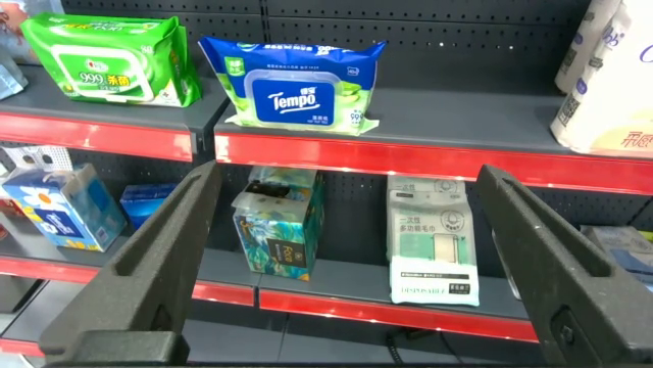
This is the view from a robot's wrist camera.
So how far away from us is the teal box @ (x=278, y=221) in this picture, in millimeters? around 588 millimeters
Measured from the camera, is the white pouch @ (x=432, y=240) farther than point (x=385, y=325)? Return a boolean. false
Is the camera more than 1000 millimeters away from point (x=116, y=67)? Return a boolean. false
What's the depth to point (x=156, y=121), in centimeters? around 43.8 centimeters
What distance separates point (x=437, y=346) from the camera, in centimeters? around 95.7 centimeters
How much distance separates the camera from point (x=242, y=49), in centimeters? around 36.5 centimeters
